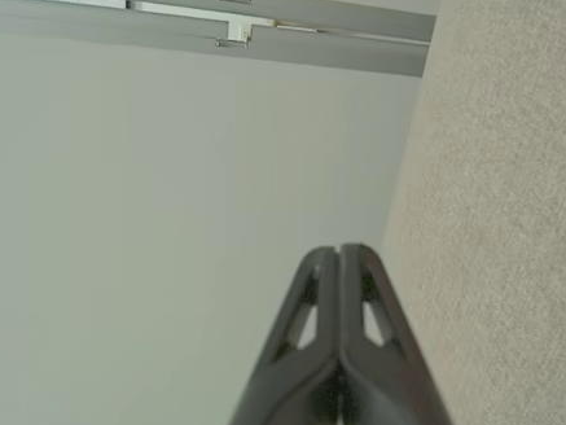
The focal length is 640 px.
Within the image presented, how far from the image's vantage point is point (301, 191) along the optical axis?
2.646 ft

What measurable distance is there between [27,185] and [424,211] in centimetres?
53.3

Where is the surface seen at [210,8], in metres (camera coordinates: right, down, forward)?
(-0.077, -0.220, 0.692)

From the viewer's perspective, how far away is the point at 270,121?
755mm

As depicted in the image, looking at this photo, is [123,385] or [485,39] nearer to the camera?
[485,39]

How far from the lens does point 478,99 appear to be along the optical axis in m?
0.312

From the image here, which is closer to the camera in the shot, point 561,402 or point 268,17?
point 561,402

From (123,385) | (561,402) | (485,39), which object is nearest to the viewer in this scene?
(561,402)

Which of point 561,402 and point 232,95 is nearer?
point 561,402

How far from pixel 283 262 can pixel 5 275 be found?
34.6 centimetres

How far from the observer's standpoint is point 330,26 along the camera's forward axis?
718 mm

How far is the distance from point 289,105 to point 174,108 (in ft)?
0.433

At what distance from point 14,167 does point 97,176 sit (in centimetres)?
9.0

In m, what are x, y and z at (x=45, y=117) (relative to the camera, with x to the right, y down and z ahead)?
(-0.260, -0.105, 0.716)

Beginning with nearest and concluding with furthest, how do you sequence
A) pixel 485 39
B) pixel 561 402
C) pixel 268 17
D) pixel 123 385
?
pixel 561 402, pixel 485 39, pixel 268 17, pixel 123 385

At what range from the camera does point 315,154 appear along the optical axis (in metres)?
0.782

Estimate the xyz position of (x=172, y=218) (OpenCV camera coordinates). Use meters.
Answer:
(-0.135, 0.007, 0.802)

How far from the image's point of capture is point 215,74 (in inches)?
28.35

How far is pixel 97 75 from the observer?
702mm

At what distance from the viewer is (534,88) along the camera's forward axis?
0.845 ft

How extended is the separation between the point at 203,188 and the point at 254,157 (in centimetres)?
7.3

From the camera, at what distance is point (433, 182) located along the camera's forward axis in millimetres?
368
